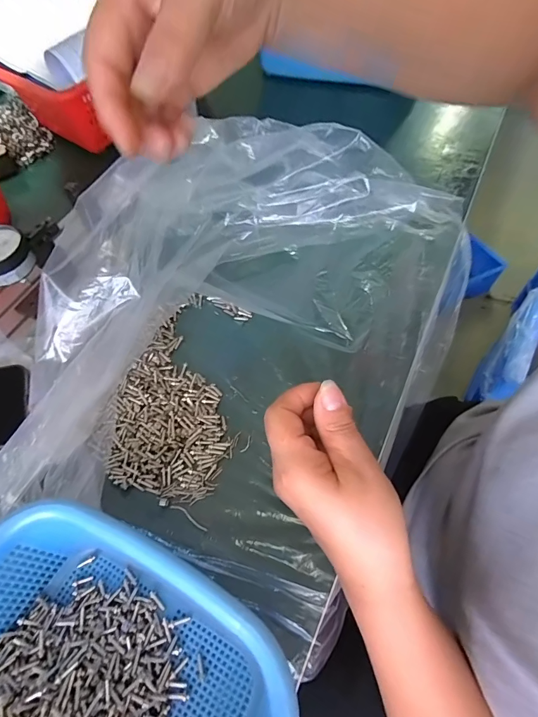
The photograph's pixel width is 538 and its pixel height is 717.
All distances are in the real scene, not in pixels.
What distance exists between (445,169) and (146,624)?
0.56m

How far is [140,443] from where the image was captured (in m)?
0.29

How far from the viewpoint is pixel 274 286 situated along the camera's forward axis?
389mm

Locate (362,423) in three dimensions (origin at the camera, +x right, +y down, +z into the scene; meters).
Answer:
(0.076, 0.056, 0.299)

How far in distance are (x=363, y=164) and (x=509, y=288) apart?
135.9 centimetres

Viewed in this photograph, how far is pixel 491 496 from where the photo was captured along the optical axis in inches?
9.79

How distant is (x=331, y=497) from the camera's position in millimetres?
200

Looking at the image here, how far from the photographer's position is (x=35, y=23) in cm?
69.9

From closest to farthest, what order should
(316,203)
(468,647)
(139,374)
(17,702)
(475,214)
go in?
(17,702) < (468,647) < (139,374) < (316,203) < (475,214)

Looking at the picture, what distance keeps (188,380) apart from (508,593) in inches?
10.90

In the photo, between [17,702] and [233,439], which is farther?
[233,439]

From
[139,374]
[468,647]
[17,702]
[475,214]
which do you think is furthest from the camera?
[475,214]

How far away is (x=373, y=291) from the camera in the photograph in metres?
0.37

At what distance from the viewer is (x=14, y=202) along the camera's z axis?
608mm

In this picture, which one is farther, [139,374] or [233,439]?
[139,374]

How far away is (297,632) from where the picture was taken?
219mm

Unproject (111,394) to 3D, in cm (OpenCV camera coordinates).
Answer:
(-14.8, 3.5, 32.3)

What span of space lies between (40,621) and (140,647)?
77 mm

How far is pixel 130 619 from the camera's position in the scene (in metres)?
0.22

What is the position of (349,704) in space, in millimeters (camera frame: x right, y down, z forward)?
(90, 389, 372)

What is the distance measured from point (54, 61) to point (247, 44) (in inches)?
17.59

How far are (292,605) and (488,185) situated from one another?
1.37m

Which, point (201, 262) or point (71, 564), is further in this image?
point (201, 262)
